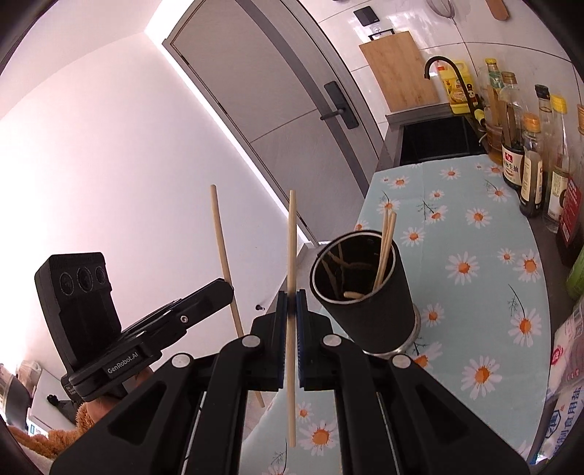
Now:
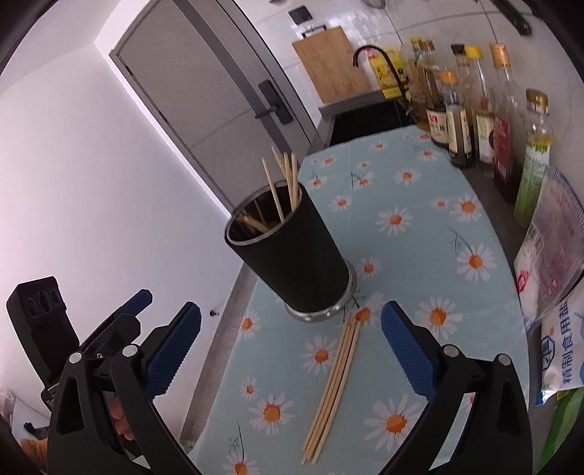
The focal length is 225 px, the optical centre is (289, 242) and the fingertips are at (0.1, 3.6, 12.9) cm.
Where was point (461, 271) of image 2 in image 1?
[511, 334]
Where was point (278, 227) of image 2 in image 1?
[371, 294]
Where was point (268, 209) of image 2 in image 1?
[348, 250]
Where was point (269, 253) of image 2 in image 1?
[357, 315]
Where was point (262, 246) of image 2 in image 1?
[352, 309]
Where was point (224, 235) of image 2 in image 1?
[308, 278]
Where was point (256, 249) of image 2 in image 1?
[346, 310]
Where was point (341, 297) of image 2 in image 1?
[404, 342]
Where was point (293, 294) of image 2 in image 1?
[367, 342]
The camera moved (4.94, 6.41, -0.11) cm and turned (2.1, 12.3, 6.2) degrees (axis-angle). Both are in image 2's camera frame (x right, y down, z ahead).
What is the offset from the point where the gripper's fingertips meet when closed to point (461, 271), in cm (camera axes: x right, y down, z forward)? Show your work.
Match in image 1: (511, 334)
Lens distortion: too large to triangulate
Depth ≈ 23.2 cm
Right of the camera ≈ 22.7 cm
Down from the camera ≈ 3.8 cm
From the fingertips = (right, down, depth) − fingertips = (22.7, 3.8, 23.2) − (0.1, 3.6, 12.9) = (22.6, 0.2, 10.3) cm
Between the fingers? no
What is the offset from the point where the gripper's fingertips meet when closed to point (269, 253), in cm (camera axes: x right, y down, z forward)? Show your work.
Match in image 1: (357, 315)
Lens distortion: small
Without the rotation = (357, 315) rotated by (-2.1, -12.3, -6.2) degrees = (315, 316)
Parallax in y = 316 − 253 = 63 px
Pixels from centre = 316 − 242 = 74 px
Depth = (focal length × move down − pixels from centre × move ahead) ÷ parallax = (225 × 6.41 − 74 × (-0.11)) ÷ 63 = (1442.25 − (-8.14)) ÷ 63 = 1450.39 ÷ 63 = 23.0 cm
Right of the camera = (x − centre x) × depth ÷ focal length = (269 − 289) × 23.0 ÷ 225 = -2.0 cm
Down from the camera = (y − centre y) × depth ÷ focal length = (253 − 242) × 23.0 ÷ 225 = 1.1 cm
From the fingertips = (right, down, depth) − fingertips = (-2.0, 1.1, 23.0) − (0.1, 3.6, 12.9) = (-2.1, -2.5, 10.1) cm
Between the fingers? no
